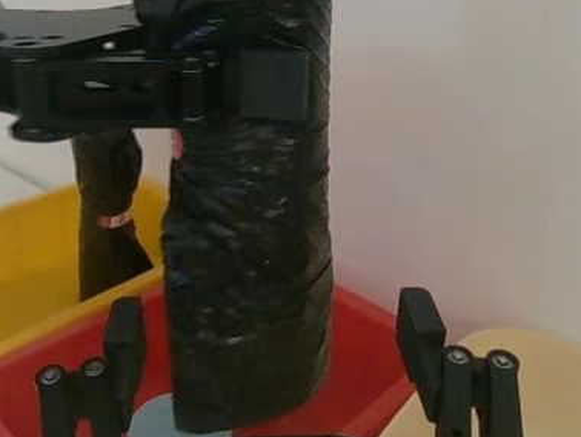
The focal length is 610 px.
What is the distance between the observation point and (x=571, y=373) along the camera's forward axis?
39.6 cm

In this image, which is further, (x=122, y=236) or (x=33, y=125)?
(x=122, y=236)

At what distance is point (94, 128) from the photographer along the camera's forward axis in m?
0.15

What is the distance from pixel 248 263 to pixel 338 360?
0.28 metres

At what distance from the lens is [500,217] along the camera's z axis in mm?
399

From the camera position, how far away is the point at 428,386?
155 mm

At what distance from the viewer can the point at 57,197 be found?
53.2 centimetres

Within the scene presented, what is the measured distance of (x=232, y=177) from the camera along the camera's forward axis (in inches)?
6.42

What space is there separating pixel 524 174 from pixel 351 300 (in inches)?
5.56

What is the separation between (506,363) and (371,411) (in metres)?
0.19

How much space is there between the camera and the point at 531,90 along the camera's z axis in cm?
36.0

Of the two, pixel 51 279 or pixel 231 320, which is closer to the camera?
pixel 231 320

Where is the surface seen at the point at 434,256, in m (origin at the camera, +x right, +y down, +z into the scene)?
(0.101, 0.026, 0.438)

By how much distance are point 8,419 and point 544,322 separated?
1.106 feet

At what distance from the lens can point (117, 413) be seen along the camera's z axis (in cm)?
14.0

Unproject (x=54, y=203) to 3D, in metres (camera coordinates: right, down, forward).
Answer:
(-0.213, -0.013, 0.532)

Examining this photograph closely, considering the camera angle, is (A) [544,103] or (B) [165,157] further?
(B) [165,157]
